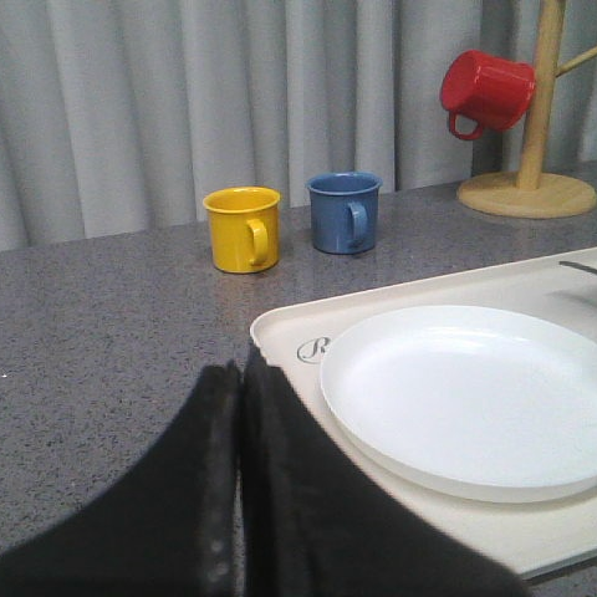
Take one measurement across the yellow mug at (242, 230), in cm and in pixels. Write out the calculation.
Physical size ≈ 6.7 cm
Opposite edges: (210, 230), (277, 230)
Size in pixels = 277 - 210 = 67 px
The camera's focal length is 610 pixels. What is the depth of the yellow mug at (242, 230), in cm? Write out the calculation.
Depth = focal length · physical size / size in pixels = 610 · 6.7 / 67 = 61.0 cm
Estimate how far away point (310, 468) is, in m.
0.08
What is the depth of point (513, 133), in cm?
82.5
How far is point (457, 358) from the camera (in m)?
0.43
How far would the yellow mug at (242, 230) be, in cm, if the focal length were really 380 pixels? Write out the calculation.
Depth = focal length · physical size / size in pixels = 380 · 6.7 / 67 = 38.0 cm
